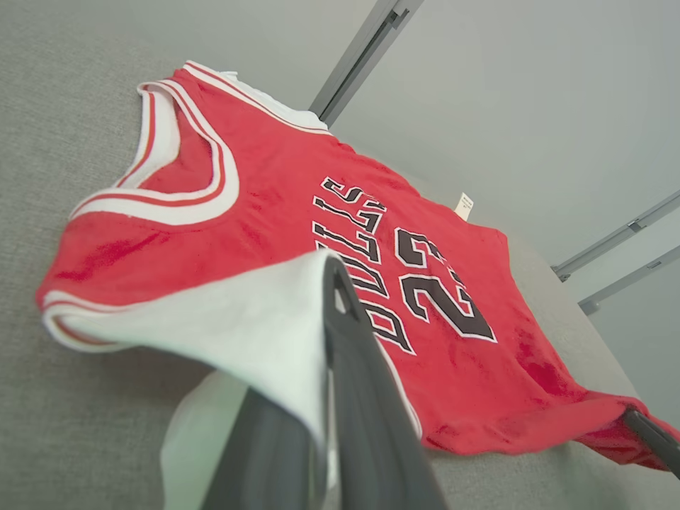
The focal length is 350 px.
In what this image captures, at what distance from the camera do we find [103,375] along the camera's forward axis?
0.131m

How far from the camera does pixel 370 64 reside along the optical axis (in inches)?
25.69

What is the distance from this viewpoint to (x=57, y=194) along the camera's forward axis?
0.159m

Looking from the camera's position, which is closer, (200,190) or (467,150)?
(200,190)

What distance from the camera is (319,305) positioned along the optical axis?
8.5 cm

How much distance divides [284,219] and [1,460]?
0.177 meters

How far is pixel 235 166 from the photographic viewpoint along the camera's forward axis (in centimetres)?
23.9

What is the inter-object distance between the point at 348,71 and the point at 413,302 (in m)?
0.548

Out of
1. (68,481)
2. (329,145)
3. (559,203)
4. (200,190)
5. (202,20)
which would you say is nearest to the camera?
(68,481)

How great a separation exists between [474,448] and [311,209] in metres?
0.192

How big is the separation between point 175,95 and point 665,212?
4.990 ft

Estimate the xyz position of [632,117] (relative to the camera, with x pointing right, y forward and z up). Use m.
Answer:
(0.715, 0.833, 0.337)

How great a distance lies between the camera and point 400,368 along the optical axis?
223 mm

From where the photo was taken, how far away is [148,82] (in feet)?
0.796

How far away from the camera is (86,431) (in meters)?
0.119

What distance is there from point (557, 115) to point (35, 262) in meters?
0.963

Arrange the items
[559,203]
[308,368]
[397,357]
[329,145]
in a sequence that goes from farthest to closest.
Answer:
[559,203]
[329,145]
[397,357]
[308,368]

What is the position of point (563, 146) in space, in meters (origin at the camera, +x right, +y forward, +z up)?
(0.561, 0.869, 0.273)

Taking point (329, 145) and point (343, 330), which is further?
point (329, 145)

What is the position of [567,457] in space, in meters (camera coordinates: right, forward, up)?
(0.190, 0.291, -0.169)

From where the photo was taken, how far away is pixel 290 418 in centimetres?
6.1

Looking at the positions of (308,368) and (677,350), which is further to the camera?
(677,350)

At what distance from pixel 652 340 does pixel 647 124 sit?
80.7 cm
